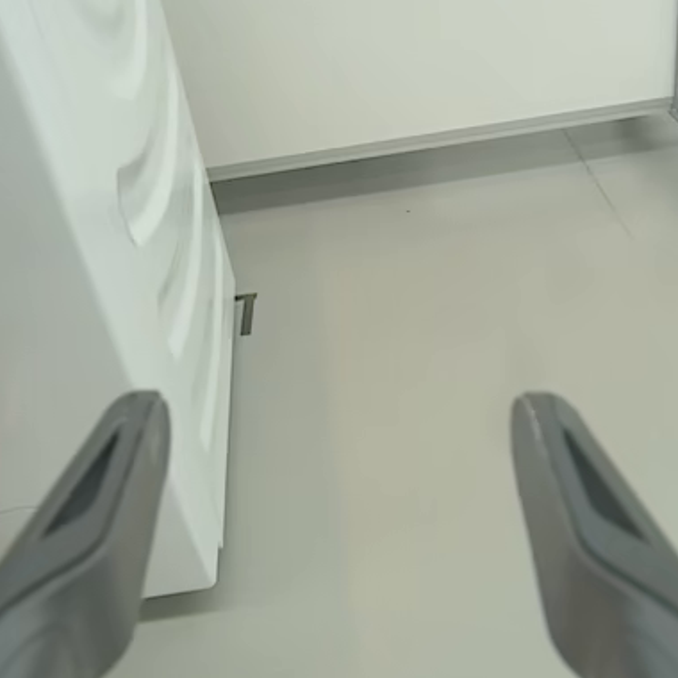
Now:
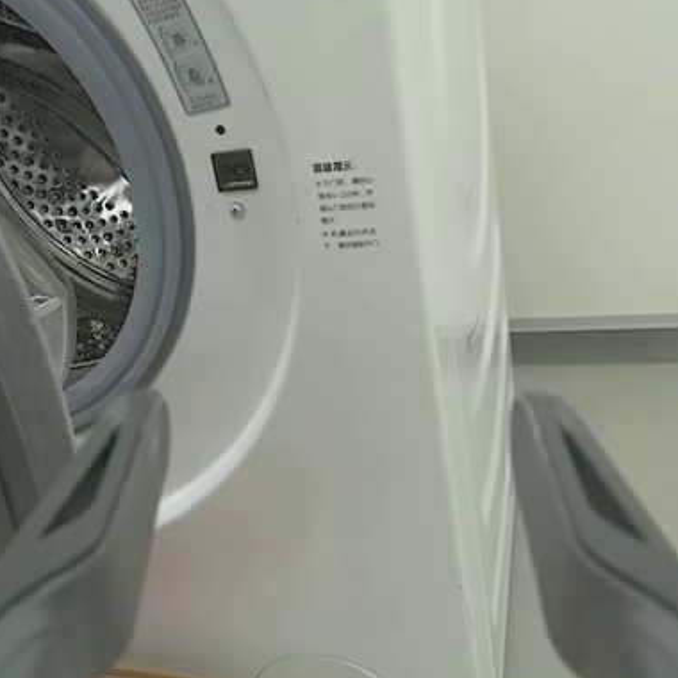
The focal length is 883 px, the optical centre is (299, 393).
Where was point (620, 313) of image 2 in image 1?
[319, 147]
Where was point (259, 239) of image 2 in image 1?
out of view
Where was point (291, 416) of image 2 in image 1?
out of view
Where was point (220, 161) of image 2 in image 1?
out of view
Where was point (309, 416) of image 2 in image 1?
out of view
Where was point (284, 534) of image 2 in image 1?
out of view
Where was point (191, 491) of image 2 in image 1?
out of view
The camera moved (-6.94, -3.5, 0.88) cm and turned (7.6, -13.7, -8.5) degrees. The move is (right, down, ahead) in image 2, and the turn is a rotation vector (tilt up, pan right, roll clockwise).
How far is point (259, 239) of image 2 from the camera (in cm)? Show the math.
Match in image 1: out of view, so can't triangulate
Depth ≈ 45.9 cm
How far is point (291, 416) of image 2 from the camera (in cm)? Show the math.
Match in image 1: out of view, so can't triangulate
Depth ≈ 49.0 cm
